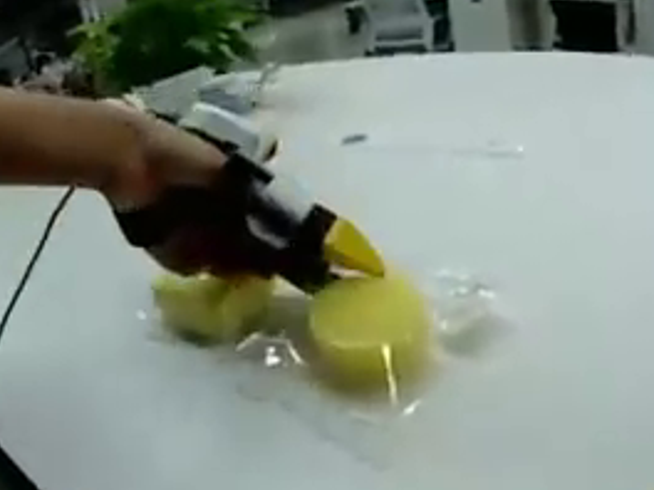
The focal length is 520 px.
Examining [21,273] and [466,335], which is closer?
[466,335]

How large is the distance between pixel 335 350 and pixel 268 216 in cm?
10.2

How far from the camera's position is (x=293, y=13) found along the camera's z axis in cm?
533.2

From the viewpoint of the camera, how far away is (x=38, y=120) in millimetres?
291

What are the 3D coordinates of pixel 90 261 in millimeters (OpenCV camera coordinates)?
(-303, 16, 621)

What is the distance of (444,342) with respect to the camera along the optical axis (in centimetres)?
34.7

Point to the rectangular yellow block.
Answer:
(211, 305)

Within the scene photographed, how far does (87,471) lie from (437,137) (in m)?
0.580

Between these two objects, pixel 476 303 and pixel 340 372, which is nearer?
pixel 340 372

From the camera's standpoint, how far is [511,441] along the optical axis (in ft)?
0.861

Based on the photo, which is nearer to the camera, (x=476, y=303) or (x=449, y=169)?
(x=476, y=303)

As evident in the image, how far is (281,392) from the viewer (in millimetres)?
345

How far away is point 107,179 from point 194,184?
61mm

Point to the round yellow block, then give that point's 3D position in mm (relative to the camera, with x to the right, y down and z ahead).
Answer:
(370, 330), at (27, 53, 320)

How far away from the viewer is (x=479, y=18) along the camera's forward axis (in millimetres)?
2938

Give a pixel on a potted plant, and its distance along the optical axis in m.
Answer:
[172,30], 0.892 m

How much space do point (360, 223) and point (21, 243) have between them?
0.600 meters

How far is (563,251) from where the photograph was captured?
0.402 m

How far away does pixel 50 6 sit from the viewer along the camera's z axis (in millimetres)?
4681

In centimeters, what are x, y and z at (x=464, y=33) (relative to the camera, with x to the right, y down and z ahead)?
(84.6, -135.2, 303.7)
